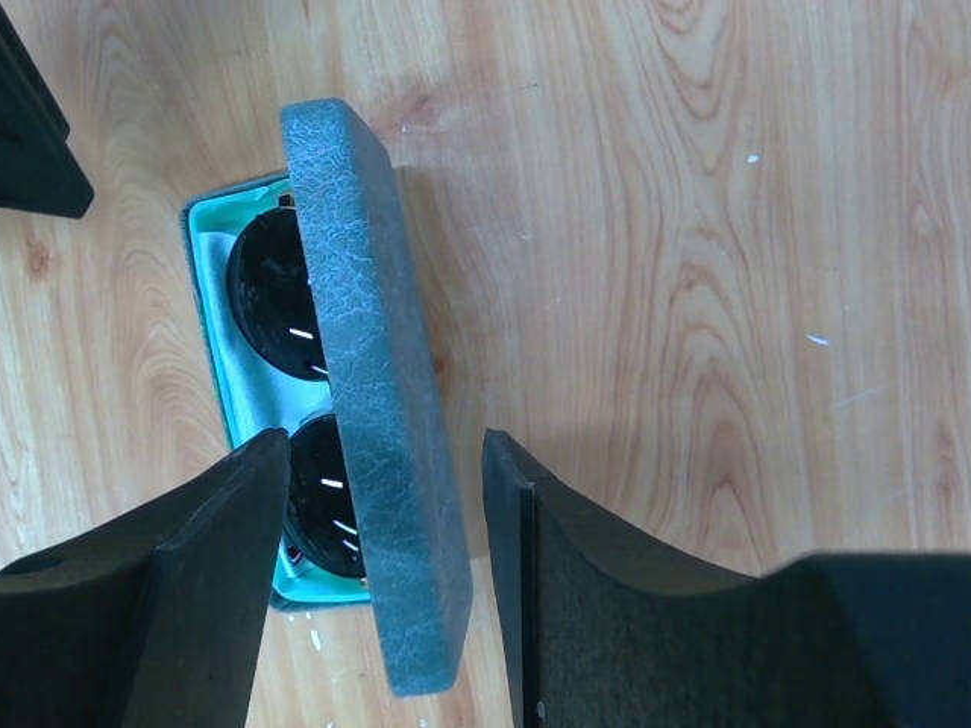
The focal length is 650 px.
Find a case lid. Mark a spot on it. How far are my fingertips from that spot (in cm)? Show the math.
Where the fingertips would meet: at (383, 446), depth ≈ 14.9 cm
Case lid: at (337, 158), depth ≈ 16.1 cm
Ahead = object depth - fingertip depth = 16.1 - 14.9 = 1.2 cm
Right of the fingertips ≈ -1.2 cm
Down from the fingertips ≈ -6.9 cm
Total distance = sqrt(ahead^2 + right^2 + down^2) = sqrt(1.2^2 + (-1.2)^2 + (-6.9)^2) = 7.1 cm
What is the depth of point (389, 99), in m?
0.24
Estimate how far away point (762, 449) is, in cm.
22.4
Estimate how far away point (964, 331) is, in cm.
20.8
